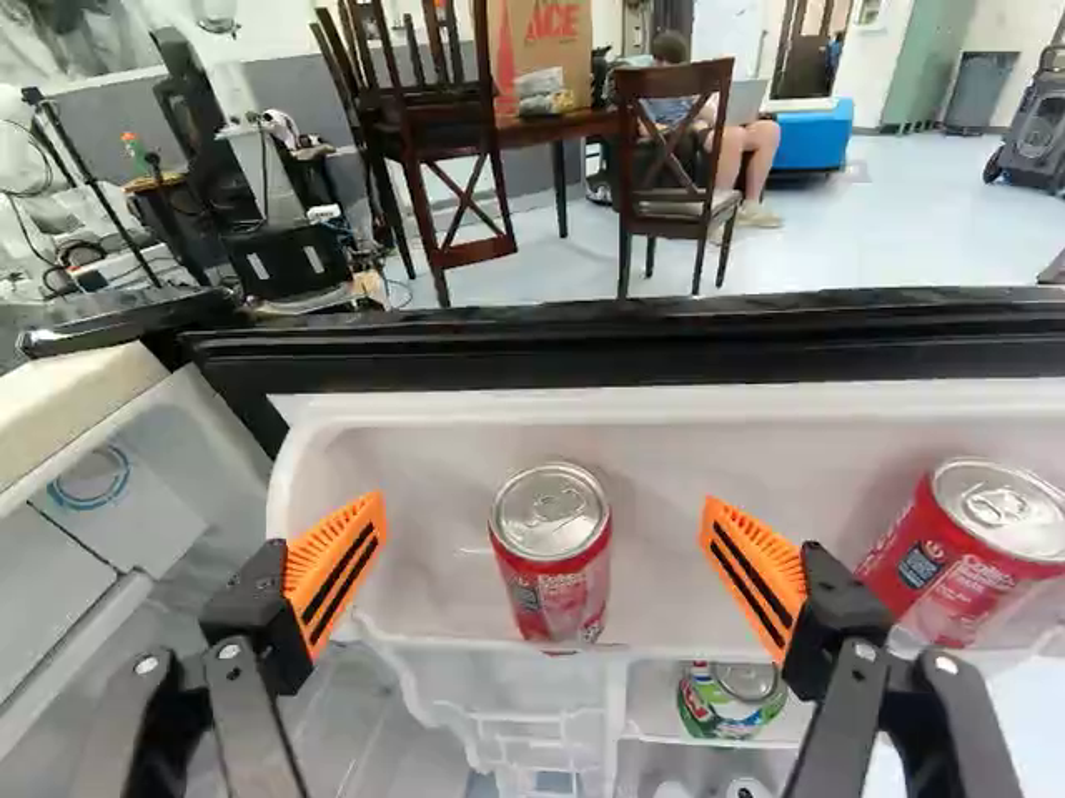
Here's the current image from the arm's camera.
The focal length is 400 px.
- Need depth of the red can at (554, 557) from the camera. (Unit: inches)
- About 6.3 in.
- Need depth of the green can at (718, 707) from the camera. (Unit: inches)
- About 10.9 in.
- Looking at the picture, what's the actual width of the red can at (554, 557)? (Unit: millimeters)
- Approximately 50 mm.
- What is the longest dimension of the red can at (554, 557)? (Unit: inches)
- around 3.6 in
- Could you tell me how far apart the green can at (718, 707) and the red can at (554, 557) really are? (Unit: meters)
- Roughly 0.220 m in a straight line.
